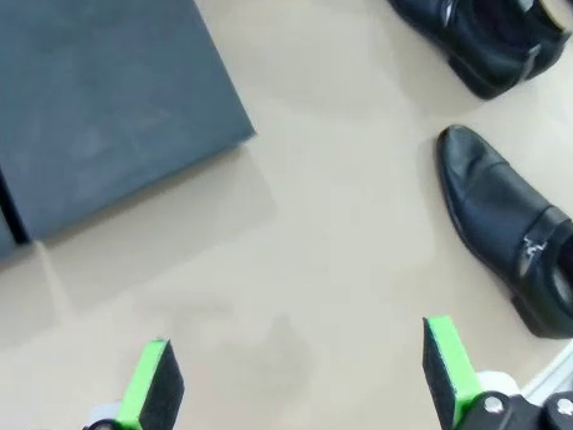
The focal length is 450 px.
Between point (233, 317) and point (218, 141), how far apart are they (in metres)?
0.160

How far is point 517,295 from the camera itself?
0.434m

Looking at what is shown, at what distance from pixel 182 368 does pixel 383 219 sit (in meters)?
0.247

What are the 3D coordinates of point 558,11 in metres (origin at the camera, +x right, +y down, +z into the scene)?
(0.468, -0.350, 0.623)

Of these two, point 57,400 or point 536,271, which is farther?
point 536,271

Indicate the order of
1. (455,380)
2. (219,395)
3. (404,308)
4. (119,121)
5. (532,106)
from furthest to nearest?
(532,106), (404,308), (219,395), (119,121), (455,380)

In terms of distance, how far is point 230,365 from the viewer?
1.296 ft

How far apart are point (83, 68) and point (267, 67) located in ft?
0.672

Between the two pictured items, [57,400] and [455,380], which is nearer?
[455,380]

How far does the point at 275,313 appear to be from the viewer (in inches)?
16.32

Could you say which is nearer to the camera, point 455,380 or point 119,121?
point 455,380

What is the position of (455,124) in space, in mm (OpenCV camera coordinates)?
(202, -108, 507)

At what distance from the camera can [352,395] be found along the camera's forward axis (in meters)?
0.408

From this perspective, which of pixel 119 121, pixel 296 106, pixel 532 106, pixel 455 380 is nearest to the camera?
pixel 455 380

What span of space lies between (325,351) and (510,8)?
1.541ft

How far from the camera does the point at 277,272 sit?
424 mm

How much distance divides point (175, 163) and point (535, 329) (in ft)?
1.384

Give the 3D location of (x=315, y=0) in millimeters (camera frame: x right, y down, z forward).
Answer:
(35, -265, 514)

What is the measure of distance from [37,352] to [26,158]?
17.8 centimetres

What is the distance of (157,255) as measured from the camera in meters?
0.407

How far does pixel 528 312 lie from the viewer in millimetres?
442

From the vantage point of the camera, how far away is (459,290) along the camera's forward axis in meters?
0.455

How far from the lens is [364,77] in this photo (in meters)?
0.498
